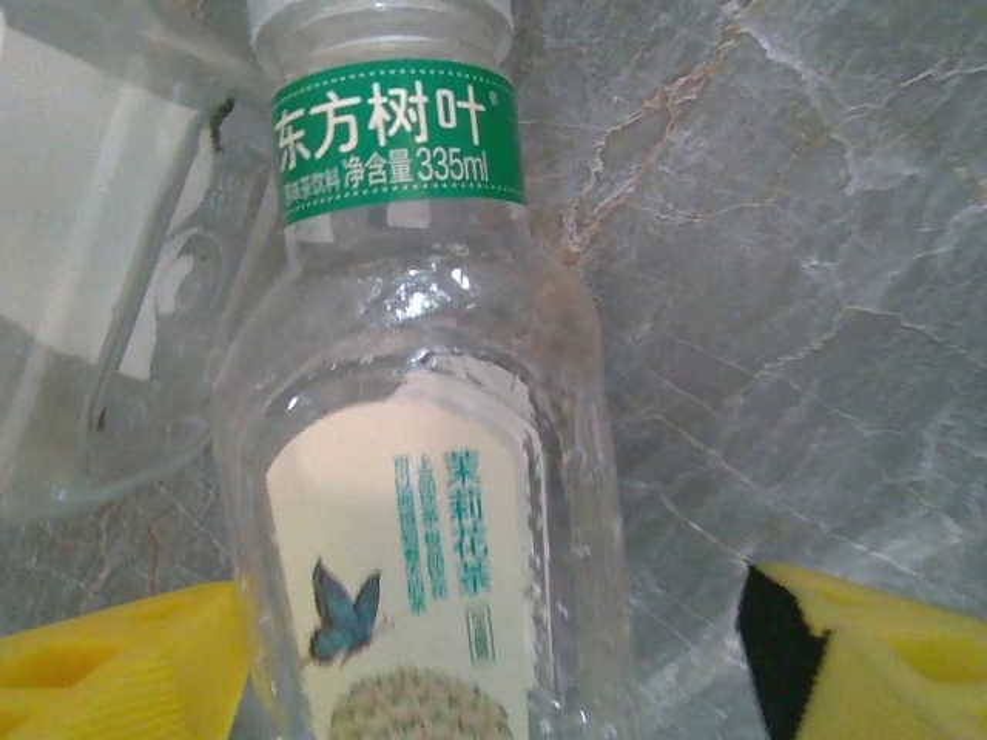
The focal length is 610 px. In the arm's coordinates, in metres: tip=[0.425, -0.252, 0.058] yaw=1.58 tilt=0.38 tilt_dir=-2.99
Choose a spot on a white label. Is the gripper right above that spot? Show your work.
White label: at (398, 497)
Spot straight below the gripper: (493, 596)
Gap right in the picture ≈ -0.009 m
Gap up in the picture ≈ 0.022 m
Picture right, in the arm's axes = (cos(yaw), sin(yaw)) = (cos(1.58), sin(1.58)) = (-0.009, 1.000)
Picture up, in the arm's axes = (-sin(yaw), cos(yaw)) = (-1.000, -0.009)
Move = gap right · picture right + gap up · picture up = -0.009 · (-0.009, 1.000) + 0.022 · (-1.000, -0.009) = (-0.022, -0.009) m
New position = tip + move = (0.425, -0.252) + (-0.022, -0.009) = (0.403, -0.261) m
Length of the move = √((-0.022)² + (-0.009)²) = 0.024 m
Lined up (within 0.02 m)? 0.024 ≥ 0.02, so no
